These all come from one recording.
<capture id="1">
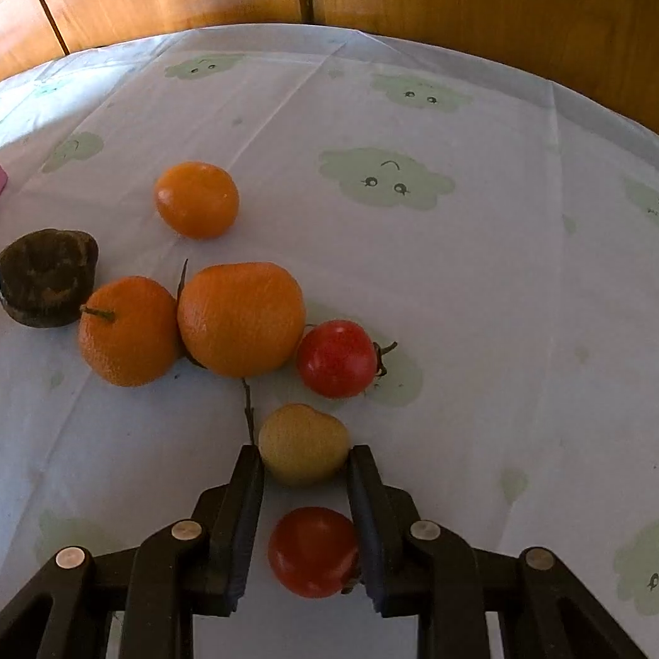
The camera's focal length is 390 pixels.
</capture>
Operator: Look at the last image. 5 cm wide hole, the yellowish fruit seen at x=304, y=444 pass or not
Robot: yes
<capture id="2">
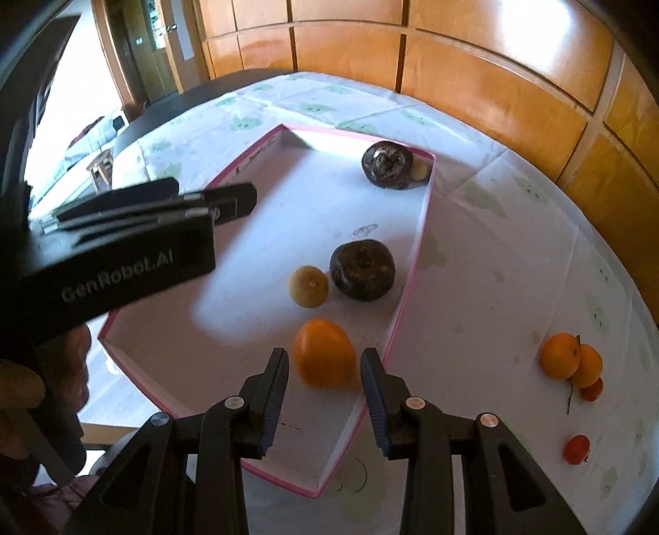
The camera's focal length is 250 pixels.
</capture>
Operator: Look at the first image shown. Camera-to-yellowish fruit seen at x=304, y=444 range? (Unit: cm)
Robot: 10.5 cm
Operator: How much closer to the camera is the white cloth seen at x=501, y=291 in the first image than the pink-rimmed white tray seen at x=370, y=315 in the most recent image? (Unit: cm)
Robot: 2.7 cm
